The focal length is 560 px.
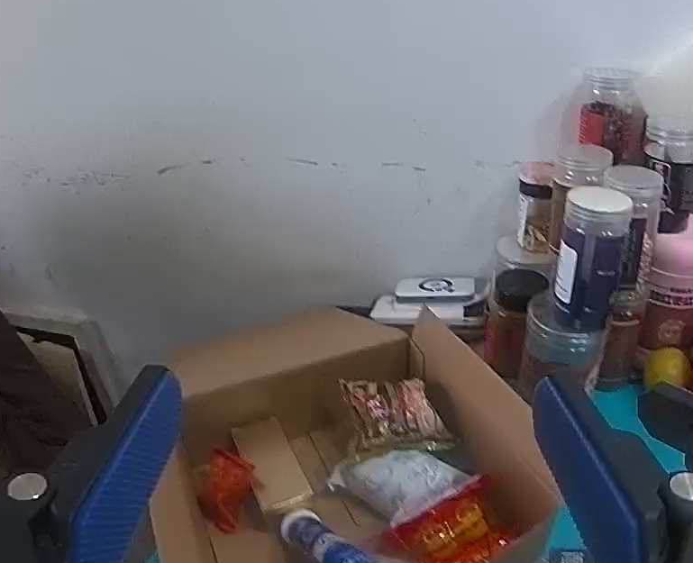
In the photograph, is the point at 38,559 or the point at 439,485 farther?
the point at 439,485

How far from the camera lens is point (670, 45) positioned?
0.494 metres

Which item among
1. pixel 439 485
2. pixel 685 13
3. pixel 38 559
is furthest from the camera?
pixel 685 13

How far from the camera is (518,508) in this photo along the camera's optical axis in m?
0.391

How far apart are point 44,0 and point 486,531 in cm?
82.5

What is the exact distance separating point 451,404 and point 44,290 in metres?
0.770

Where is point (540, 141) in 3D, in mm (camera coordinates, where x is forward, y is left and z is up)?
(591, -222, 156)

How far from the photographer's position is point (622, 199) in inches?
16.36

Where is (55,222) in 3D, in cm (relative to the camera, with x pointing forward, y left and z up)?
(81.0, 47.4, 8.7)

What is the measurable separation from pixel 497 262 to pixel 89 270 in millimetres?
637

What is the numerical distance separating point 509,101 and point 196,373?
443 mm

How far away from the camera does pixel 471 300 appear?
64.9 centimetres

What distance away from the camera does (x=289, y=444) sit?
46.8 centimetres

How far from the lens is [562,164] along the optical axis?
1.623 feet

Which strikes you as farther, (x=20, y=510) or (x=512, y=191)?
(x=512, y=191)

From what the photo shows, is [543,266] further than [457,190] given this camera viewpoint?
No

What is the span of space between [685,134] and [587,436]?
0.482 metres

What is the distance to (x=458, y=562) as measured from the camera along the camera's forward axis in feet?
1.250

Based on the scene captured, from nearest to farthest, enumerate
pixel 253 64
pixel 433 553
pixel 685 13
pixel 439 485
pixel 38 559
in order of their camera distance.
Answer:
pixel 38 559 < pixel 433 553 < pixel 439 485 < pixel 685 13 < pixel 253 64

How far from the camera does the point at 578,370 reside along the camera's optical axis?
18.71 inches

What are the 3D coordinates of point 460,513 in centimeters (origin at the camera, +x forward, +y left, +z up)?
(39.3, -8.6, -17.9)

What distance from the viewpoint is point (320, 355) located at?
1.662 feet

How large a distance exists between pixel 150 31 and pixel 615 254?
591 mm
